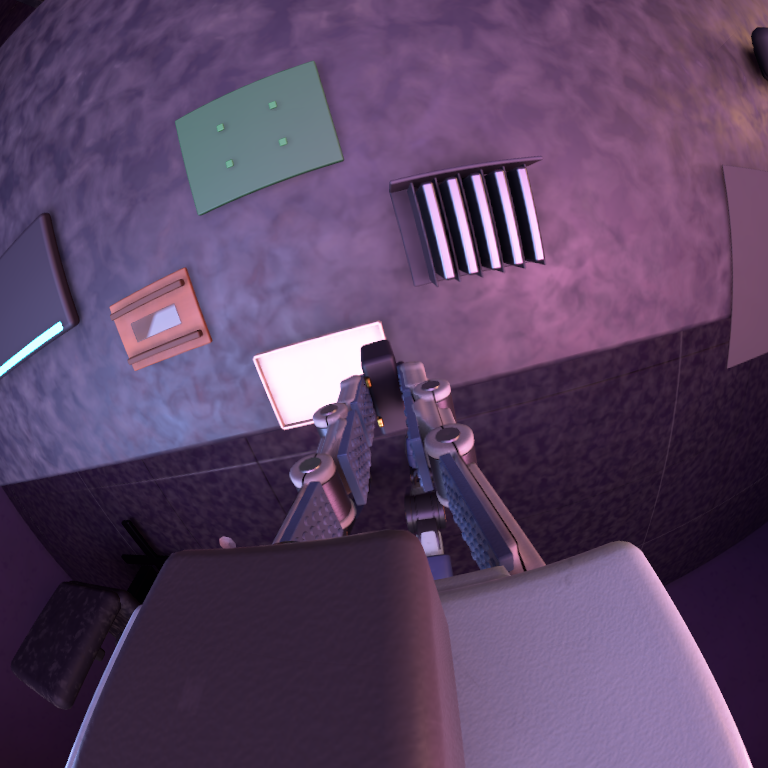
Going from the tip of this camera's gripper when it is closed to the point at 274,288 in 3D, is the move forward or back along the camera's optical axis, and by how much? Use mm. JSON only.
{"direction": "forward", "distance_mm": 174}

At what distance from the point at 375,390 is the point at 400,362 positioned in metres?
0.03

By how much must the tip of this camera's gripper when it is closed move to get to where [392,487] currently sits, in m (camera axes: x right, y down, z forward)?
(0.032, 0.397, 1.198)

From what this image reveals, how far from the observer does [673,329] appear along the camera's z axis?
1.162ft

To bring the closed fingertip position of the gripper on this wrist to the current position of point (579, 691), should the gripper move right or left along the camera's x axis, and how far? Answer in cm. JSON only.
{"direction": "right", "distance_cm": 2.0}

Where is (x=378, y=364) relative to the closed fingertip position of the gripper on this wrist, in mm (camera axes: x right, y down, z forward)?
(-4, -21, 9)

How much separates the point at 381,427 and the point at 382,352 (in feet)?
0.14

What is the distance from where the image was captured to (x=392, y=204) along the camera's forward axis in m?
0.31

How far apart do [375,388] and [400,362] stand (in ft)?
0.09

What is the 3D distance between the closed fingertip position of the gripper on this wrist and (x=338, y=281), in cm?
21.1

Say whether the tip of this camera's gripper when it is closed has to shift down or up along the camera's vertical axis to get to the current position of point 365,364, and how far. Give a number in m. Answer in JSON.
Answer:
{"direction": "up", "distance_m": 0.021}

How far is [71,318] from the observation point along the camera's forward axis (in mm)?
335

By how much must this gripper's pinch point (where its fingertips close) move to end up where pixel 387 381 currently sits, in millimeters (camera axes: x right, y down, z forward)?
(1, -12, 12)

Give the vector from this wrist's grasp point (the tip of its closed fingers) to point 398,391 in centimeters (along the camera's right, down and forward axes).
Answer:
(0.6, -0.7, 1.5)

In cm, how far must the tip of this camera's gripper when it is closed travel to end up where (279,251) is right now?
23.9

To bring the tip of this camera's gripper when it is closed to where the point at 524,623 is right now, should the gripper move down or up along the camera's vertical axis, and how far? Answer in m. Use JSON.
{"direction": "down", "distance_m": 0.020}

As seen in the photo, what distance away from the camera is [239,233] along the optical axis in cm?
32.3

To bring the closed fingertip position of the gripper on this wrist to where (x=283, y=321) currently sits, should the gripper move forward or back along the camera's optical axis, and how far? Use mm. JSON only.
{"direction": "forward", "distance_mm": 188}

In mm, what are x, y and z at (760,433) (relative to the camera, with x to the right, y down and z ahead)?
(2317, 305, 1305)

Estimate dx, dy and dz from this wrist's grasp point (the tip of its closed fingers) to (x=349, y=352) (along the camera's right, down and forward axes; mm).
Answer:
(-37, -44, 199)
